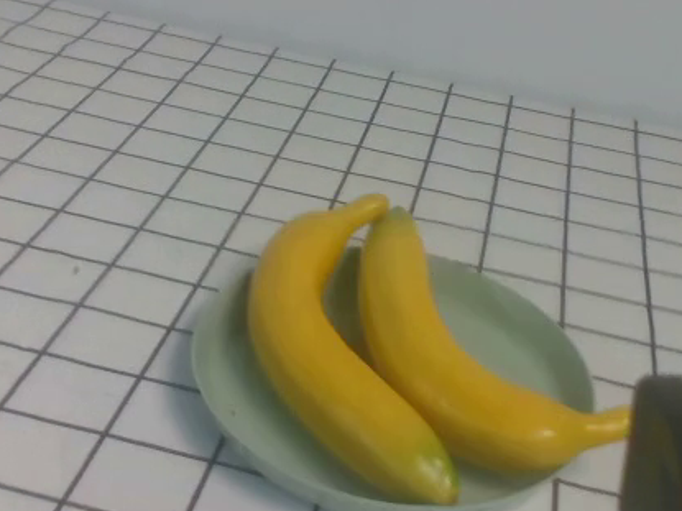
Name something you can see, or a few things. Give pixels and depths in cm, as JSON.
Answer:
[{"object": "grey-green plate", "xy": [515, 331], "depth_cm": 50.6}, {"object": "bananas", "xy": [317, 362], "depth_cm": 42.1}]

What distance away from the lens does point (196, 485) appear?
1.336ft

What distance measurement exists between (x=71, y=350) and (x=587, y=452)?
39.9 cm

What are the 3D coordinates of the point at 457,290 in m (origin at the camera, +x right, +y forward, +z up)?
(0.061, 0.525, -0.018)

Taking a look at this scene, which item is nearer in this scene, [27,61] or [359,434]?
[359,434]

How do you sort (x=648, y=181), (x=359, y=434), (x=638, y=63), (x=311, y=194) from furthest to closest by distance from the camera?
(x=638, y=63) > (x=648, y=181) > (x=311, y=194) > (x=359, y=434)

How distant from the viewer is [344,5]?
2.493ft

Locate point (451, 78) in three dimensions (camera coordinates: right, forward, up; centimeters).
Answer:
(8.5, 77.0, 13.7)

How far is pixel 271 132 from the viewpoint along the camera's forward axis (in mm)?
672

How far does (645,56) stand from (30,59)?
1.454ft

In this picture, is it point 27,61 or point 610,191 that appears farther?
point 27,61

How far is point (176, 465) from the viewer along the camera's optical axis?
414 millimetres

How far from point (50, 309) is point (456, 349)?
201 mm

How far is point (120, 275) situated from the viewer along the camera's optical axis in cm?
51.8

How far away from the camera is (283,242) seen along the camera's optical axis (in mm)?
479

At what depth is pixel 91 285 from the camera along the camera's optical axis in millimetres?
509

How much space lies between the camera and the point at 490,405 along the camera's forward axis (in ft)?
1.345

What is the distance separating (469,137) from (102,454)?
381mm
